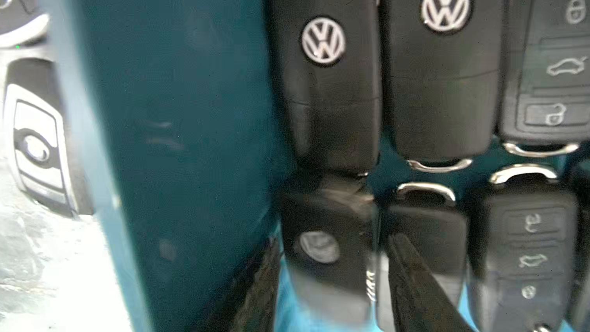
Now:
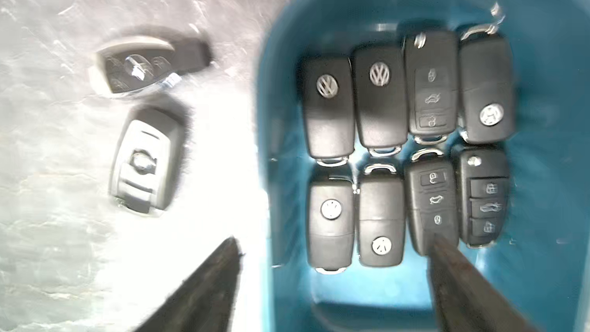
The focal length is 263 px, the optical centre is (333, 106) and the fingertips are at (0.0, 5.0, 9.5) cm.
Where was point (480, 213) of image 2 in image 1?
out of view
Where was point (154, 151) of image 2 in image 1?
[47, 133]
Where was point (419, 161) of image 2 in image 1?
[508, 187]
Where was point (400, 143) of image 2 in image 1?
[475, 153]
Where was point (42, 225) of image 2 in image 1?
out of view
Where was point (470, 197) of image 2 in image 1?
out of view
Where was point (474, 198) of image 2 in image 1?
out of view
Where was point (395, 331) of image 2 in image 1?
out of view
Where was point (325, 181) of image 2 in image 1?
[308, 193]
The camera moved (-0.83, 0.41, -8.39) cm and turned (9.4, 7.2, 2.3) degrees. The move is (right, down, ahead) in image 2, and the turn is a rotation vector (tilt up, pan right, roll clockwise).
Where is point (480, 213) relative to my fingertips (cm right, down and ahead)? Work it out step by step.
In image 1: out of view, so can't triangulate
Depth ≈ 17.2 cm
Right of the camera ≈ 9.6 cm
Down from the camera ≈ 6.5 cm
Offset = (right, down, depth) - fingertips = (9.6, 6.5, 17.2) - (0.0, 5.0, 9.5) = (9.6, 1.5, 7.7) cm
Would closing now pinch that exact spot? no
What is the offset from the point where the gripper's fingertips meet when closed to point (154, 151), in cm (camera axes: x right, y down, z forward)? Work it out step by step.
In image 1: (47, 133)
Lens distortion: small
Corrected for the turn = (47, 133) rotated by (-9.4, -7.2, -2.3) degrees = (-49, 201)
Parallax in x = -49 - 154 = -203 px
Pixels from centre = -49 - 333 = -382 px
Depth = (focal length * move right - pixels from centre * move ahead) / parallax = (263 * (-0.83) - (-382) * (-8.39)) / (-203) = (-218.29 - 3204.98) / (-203) = -3423.27 / (-203) = 16.9 cm
Right of the camera ≈ -11.5 cm
Down from the camera ≈ 2.7 cm
Offset = (right, down, depth) - fingertips = (-11.5, 2.7, 16.9) - (0.0, 5.0, 9.5) = (-11.5, -2.3, 7.4) cm
Would closing now pinch that exact spot? no
